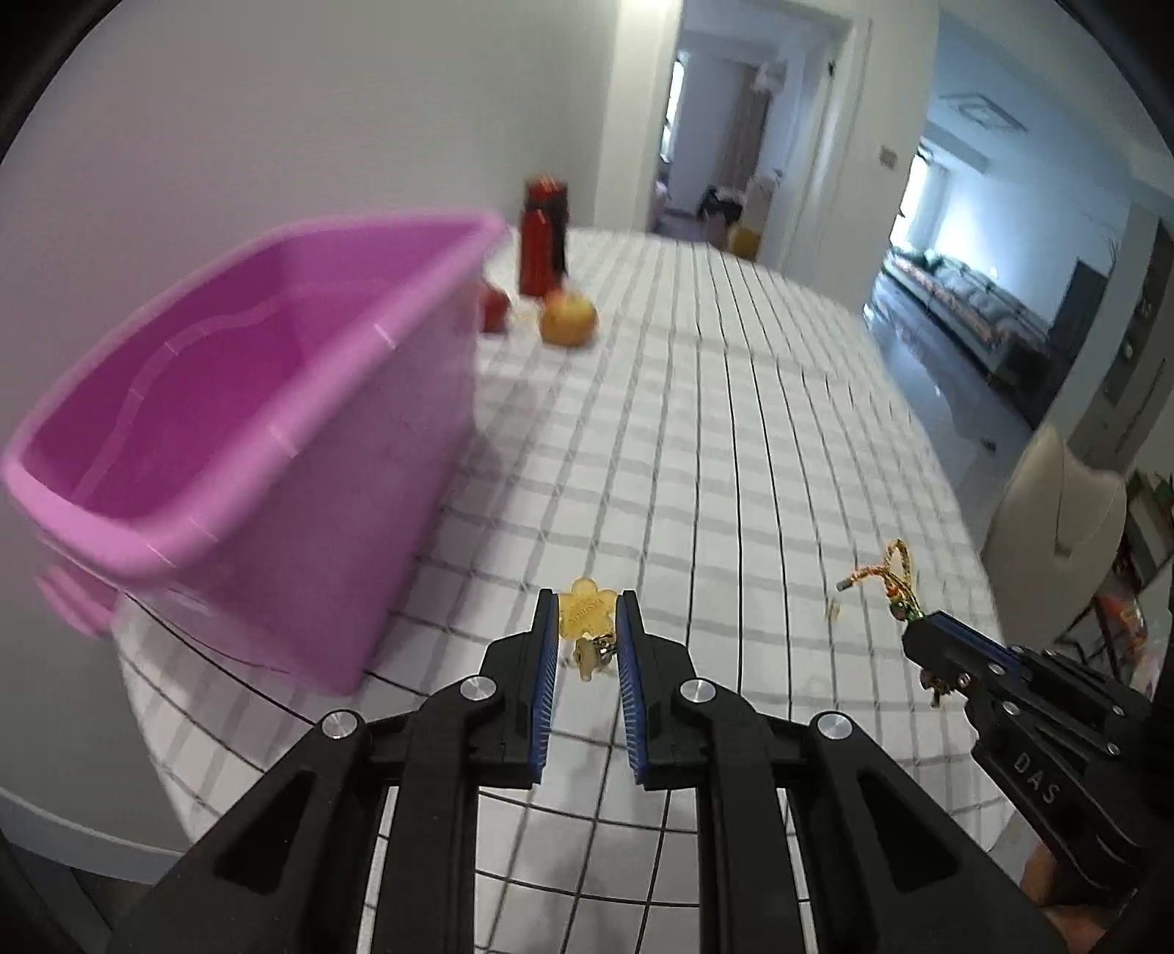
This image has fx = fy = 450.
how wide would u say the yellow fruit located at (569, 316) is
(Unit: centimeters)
7.2 centimeters
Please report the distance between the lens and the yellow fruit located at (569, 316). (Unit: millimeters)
500 millimeters
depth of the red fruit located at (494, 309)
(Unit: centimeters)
51.2 centimeters
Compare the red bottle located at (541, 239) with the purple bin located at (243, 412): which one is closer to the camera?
The purple bin
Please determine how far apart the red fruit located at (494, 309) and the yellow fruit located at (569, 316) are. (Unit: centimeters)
9.6 centimeters
